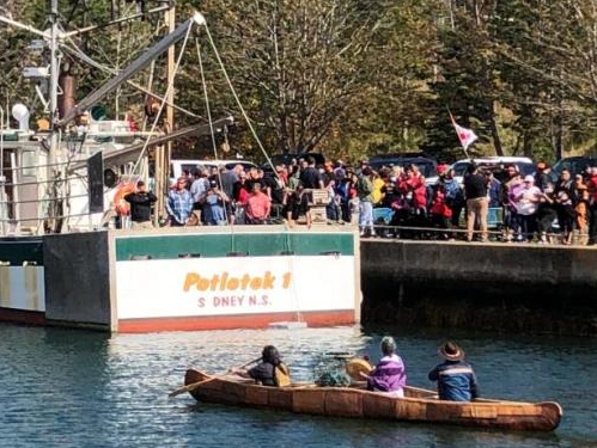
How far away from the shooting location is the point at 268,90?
76.7 meters

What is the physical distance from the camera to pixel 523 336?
139 ft

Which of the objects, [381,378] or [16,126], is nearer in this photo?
[381,378]

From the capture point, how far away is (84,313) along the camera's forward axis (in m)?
41.4

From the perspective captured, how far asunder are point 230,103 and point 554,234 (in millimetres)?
36991

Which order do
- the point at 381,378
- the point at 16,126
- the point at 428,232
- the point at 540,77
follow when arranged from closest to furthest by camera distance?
the point at 381,378 < the point at 428,232 < the point at 16,126 < the point at 540,77

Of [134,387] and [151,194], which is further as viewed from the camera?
[151,194]

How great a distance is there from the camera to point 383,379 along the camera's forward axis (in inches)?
1225

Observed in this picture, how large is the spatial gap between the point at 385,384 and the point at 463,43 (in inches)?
1950

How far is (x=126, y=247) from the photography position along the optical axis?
40.2 metres

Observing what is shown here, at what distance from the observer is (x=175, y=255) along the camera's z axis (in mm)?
40665

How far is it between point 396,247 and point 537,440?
50.0 ft

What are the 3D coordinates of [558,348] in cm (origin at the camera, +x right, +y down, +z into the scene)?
(561, 269, 4045)

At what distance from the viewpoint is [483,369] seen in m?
38.0

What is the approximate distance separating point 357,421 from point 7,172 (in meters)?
17.4

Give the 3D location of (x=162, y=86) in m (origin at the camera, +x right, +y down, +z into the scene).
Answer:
(-5.54, -5.59, 76.22)

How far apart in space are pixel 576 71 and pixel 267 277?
32724 mm

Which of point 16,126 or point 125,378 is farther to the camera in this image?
point 16,126

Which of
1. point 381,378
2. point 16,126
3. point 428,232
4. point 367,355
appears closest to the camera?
point 381,378

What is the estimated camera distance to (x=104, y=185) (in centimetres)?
4370

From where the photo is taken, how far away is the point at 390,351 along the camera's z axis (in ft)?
101

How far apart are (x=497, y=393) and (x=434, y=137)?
45.3 meters

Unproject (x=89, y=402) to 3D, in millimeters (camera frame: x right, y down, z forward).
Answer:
(-3827, 3257, 34108)
